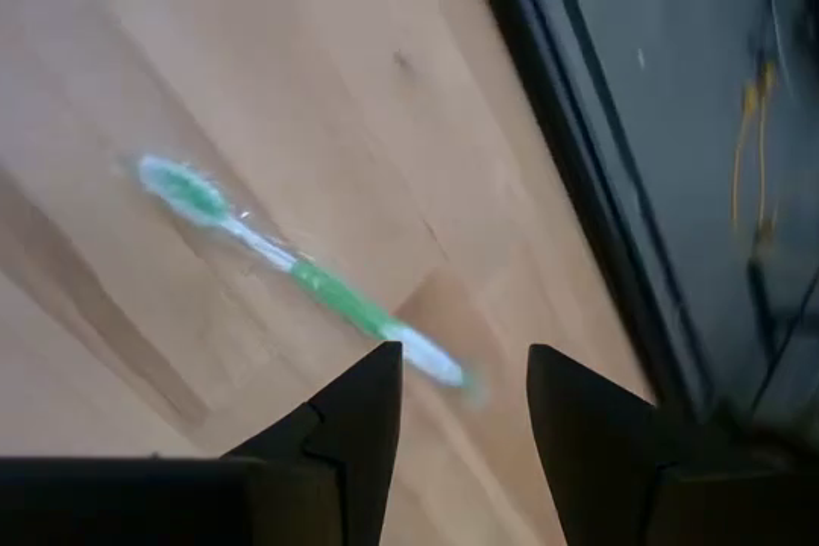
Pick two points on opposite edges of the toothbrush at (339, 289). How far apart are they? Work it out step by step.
Actual size ≈ 18.0 cm
Edge pixels: (138, 160), (465, 370)
Size in pixels = √((465 - 138)² + (370 - 160)²) = 389 px
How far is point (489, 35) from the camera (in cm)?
25.5
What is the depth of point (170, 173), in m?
0.174
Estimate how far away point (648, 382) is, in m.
0.385
